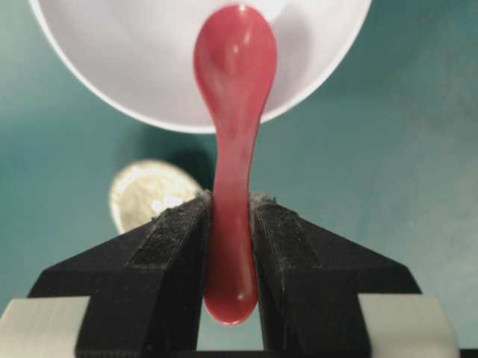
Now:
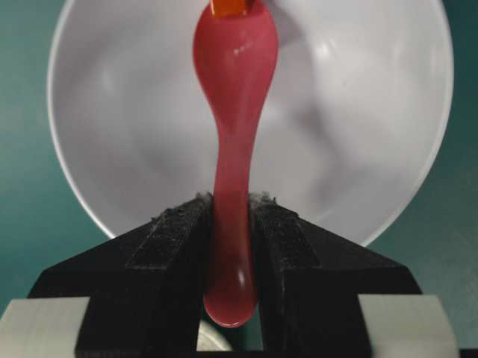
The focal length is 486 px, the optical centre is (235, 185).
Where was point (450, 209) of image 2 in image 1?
[395, 49]
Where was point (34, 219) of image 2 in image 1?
[14, 90]
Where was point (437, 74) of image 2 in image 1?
out of view
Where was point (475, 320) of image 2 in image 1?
[419, 153]
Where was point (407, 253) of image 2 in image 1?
[358, 95]
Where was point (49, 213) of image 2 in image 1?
[27, 83]
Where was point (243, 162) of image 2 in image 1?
moved
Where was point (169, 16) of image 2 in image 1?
out of view
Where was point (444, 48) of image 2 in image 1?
out of view
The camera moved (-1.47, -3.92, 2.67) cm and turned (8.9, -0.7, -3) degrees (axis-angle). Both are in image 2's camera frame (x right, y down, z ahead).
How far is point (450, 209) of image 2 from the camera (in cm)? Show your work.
Same point in image 1: (395, 49)
Lens distortion: small
Without the rotation = (395, 49) rotated by (-8.9, 0.7, 3) degrees = (402, 136)
Parallax in y = 136 - 209 = -73 px
Pixels from centre = 136 - 185 = -49 px
Depth = (focal length · move down - pixels from centre · move ahead) / parallax = (486 · (-3.92) - (-49) · 2.67) / (-73) = (-1905.12 - (-130.83)) / (-73) = -1774.29 / (-73) = 24.3 cm
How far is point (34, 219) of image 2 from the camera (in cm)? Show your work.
Same point in image 1: (14, 90)
Lens distortion: small
Without the rotation = (14, 90) rotated by (-8.9, 0.7, 3) degrees = (29, 156)
Parallax in y = 156 - 219 = -63 px
Pixels from centre = 156 - 185 = -29 px
Depth = (focal length · move down - pixels from centre · move ahead) / parallax = (486 · (-3.92) - (-29) · 2.67) / (-63) = (-1905.12 - (-77.43)) / (-63) = -1827.69 / (-63) = 29.0 cm
